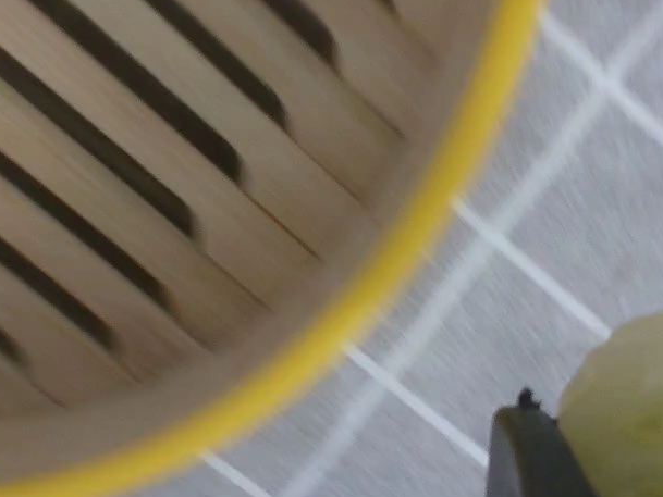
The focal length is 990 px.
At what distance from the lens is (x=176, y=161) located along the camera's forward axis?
0.169 metres

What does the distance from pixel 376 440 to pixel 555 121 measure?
78 mm

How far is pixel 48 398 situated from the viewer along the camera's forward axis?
0.178 m

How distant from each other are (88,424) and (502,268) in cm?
9.2

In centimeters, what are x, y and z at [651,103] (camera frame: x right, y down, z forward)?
(6.4, -2.9, 20.5)

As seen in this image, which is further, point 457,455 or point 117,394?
point 457,455

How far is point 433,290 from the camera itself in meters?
0.212

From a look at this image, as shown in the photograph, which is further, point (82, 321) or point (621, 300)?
point (621, 300)

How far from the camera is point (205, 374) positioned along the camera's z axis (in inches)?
6.80

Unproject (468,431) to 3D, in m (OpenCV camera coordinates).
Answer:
(0.030, 0.040, 0.221)

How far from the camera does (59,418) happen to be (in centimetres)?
17.7

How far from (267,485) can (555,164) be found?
9.3cm

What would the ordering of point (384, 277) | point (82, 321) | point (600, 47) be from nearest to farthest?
point (384, 277) < point (82, 321) < point (600, 47)

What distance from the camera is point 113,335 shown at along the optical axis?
0.178 m

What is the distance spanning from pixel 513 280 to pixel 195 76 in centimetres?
8.5

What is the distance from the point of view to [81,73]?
6.47 inches

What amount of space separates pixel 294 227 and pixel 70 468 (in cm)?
5.6

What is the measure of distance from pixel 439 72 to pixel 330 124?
0.020 meters

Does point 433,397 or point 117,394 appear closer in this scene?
point 117,394

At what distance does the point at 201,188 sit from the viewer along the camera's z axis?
0.171 m

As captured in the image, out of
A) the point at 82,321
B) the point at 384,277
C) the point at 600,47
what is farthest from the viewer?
the point at 600,47

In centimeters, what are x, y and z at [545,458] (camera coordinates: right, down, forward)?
(2.2, 2.2, 10.4)

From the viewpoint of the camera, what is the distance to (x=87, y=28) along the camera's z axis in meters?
0.167
